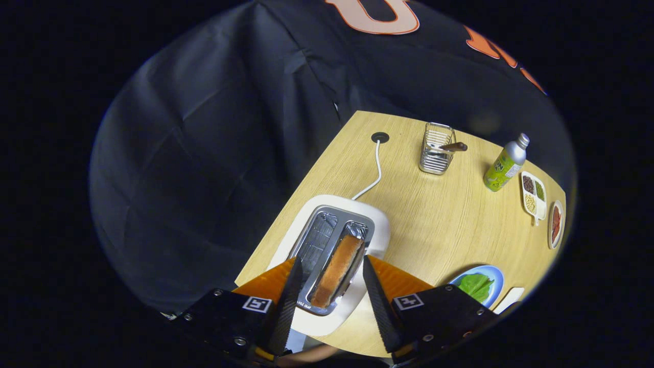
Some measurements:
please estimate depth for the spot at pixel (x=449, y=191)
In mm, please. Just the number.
335
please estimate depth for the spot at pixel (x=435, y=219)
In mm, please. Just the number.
315
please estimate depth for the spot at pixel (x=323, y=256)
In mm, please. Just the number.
185
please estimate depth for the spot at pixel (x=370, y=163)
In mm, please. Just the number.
447
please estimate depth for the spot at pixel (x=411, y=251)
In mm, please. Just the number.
299
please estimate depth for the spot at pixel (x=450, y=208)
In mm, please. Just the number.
314
